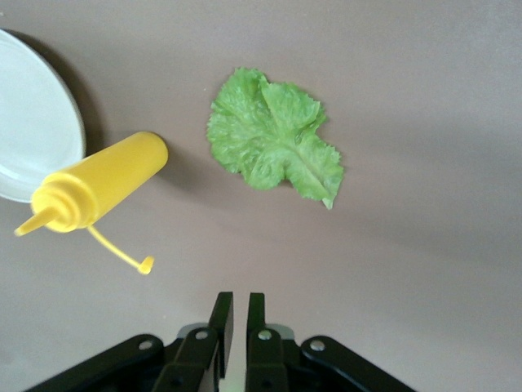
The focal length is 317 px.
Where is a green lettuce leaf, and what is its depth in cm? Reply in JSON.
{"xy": [273, 135], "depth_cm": 31.8}
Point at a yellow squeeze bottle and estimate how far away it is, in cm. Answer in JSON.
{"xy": [99, 184], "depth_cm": 24.4}
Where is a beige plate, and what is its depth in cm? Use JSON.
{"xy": [33, 122], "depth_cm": 35.4}
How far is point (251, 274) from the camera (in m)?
0.410
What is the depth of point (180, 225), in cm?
39.2
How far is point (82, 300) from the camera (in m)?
0.487
